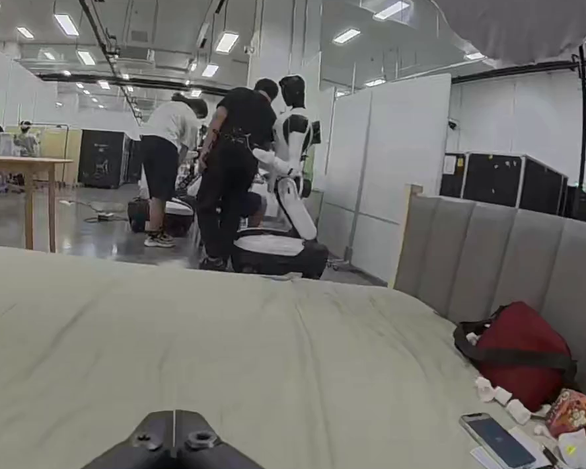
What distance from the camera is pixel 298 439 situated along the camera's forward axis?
1.424 feet

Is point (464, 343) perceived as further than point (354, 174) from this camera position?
No

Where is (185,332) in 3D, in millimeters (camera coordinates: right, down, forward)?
(-197, 186, 672)

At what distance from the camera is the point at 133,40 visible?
7.30 m

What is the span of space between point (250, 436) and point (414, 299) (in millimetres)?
893

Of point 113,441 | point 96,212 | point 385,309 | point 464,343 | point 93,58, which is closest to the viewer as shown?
point 113,441

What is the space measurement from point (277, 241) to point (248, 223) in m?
0.76

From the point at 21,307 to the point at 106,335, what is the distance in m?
0.20

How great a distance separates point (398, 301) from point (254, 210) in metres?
2.38

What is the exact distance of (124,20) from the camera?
7035 millimetres

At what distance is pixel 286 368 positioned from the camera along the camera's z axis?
0.62 m

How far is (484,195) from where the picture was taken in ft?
13.54

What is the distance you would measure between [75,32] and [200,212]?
6.15 m

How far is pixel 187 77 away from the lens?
7.86 m

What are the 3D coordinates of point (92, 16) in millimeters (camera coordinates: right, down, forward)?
(-3584, -4423, 5829)

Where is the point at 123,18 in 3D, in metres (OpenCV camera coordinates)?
(-3.467, -5.016, 6.999)

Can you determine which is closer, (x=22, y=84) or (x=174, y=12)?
(x=22, y=84)

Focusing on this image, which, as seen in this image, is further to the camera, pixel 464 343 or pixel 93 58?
pixel 93 58

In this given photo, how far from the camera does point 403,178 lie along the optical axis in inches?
121.65

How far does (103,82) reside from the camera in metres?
6.80

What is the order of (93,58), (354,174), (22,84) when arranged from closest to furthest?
(354,174) → (22,84) → (93,58)

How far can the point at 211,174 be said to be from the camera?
103.25 inches

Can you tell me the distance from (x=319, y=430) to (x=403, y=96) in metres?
3.14
